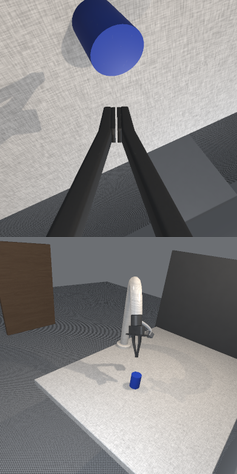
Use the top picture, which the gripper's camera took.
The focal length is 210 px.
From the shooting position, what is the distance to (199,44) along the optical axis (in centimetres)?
29.2

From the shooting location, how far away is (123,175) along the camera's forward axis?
2342 mm

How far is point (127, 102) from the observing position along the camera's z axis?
0.322m

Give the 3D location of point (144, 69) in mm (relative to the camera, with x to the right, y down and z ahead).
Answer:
(35, -67, 287)

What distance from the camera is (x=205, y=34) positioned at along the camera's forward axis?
283 millimetres

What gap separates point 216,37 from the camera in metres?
0.295

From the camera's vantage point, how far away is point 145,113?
35.8 centimetres

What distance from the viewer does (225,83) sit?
1.268 ft

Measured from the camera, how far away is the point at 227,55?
13.11 inches

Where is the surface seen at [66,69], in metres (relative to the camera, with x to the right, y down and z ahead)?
(-0.060, -0.057, 0.240)

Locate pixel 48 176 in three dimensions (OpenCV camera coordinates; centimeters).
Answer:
(-12.4, 10.2, 38.3)

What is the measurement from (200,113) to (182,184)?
1.603m

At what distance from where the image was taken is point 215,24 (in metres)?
0.277
